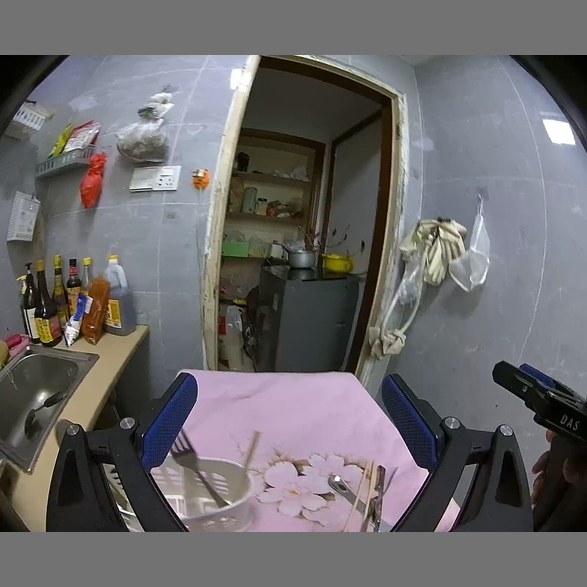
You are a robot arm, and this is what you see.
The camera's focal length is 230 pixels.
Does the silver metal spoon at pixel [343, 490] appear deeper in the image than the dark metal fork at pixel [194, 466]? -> Yep
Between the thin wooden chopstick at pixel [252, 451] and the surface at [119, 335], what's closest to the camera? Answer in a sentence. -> Weighing the thin wooden chopstick at pixel [252, 451] against the surface at [119, 335] for camera distance, the nearer is the thin wooden chopstick at pixel [252, 451].
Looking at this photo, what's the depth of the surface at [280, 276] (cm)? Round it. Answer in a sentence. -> The estimated depth of the surface at [280, 276] from the camera is 128 cm.
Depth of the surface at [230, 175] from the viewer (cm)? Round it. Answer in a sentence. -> From the viewpoint of this photo, the surface at [230, 175] is 64 cm away.
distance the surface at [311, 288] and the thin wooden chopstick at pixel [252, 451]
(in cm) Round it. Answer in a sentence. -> The distance from the surface at [311, 288] to the thin wooden chopstick at pixel [252, 451] is 98 cm.
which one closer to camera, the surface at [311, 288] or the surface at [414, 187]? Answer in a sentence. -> In this photo, of the surface at [311, 288] and the surface at [414, 187], the one closer to the camera is the surface at [414, 187].
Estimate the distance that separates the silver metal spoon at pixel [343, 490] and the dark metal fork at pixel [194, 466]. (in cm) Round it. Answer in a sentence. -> As the crow flies, the silver metal spoon at pixel [343, 490] to the dark metal fork at pixel [194, 466] is 23 cm.
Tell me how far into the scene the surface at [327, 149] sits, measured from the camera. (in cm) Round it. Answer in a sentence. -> In this image, the depth of the surface at [327, 149] is roughly 169 cm.
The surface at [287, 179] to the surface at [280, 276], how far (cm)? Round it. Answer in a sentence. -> Measured point to point, the surface at [287, 179] and the surface at [280, 276] are 111 cm apart.
